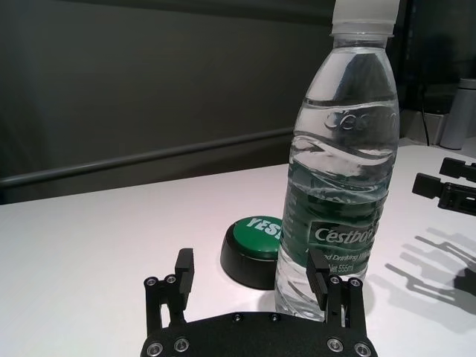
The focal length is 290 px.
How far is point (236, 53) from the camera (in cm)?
95.1
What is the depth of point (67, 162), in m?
0.816
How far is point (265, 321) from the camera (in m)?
0.103
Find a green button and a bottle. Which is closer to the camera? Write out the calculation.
Green button: pixel (256, 233), depth ~ 28.8 cm
Bottle: pixel (344, 145), depth ~ 14.5 cm
Compare the depths: 14.5 < 28.8
Closer: bottle
